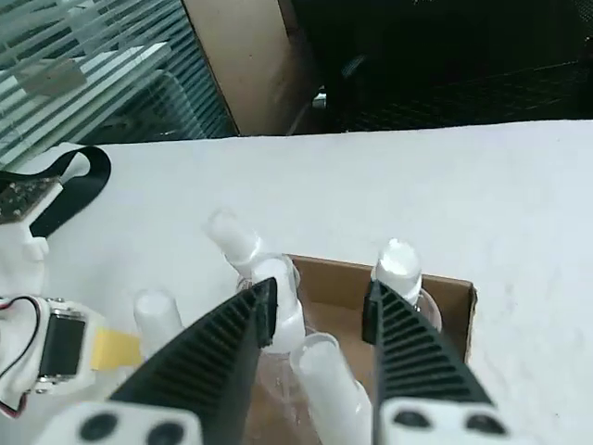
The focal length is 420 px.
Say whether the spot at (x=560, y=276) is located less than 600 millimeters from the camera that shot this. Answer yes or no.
yes

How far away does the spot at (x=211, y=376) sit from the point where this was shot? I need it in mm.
roughly 92 millimeters

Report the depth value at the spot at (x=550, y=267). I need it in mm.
roughly 330 millimeters

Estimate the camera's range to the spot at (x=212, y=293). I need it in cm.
roughly 38.2 centimeters

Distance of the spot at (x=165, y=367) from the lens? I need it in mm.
roughly 92 millimeters

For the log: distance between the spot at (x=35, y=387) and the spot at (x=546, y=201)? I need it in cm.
roughly 40.9 centimeters

